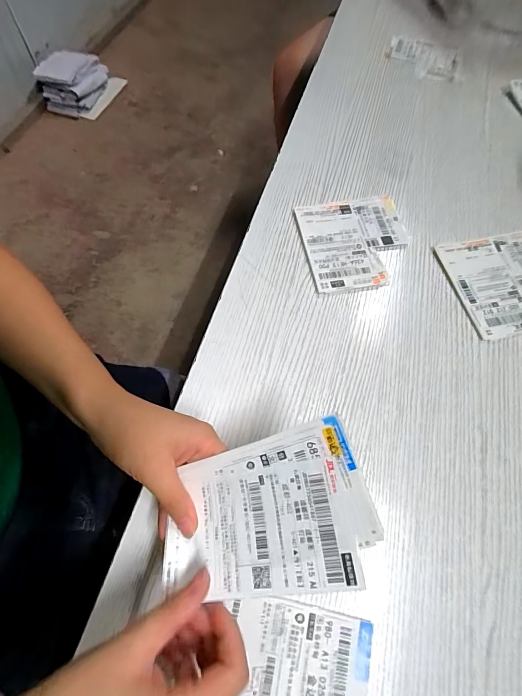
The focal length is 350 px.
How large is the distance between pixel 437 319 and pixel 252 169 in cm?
132.3

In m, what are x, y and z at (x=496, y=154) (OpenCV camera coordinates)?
(0.355, -0.290, 0.521)

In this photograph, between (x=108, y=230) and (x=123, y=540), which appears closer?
(x=123, y=540)

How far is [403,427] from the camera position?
0.337 m

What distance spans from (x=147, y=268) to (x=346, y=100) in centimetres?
84.6

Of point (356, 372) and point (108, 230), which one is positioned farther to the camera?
point (108, 230)

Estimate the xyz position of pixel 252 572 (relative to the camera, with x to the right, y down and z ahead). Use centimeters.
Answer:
(-0.6, 14.6, 22.6)

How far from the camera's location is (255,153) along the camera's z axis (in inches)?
59.39

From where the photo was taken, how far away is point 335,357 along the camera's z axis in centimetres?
36.6

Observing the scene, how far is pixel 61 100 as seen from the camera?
143.5 cm

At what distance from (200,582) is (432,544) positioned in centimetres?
20.2

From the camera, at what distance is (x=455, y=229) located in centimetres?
44.4

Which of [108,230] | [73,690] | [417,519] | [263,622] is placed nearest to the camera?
[73,690]

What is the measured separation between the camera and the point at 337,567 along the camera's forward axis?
21.1 centimetres

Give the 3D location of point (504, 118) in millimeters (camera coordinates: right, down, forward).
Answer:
(397, -373, 564)

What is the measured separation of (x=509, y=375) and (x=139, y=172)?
4.820 feet

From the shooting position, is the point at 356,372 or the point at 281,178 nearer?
the point at 356,372

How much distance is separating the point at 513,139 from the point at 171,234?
3.327 feet

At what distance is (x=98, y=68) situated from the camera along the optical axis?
4.708ft

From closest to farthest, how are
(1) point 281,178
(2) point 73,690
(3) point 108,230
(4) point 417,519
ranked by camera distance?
(2) point 73,690
(4) point 417,519
(1) point 281,178
(3) point 108,230

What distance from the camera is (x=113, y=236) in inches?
49.07

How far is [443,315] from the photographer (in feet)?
1.293

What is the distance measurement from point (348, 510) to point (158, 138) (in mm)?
1715
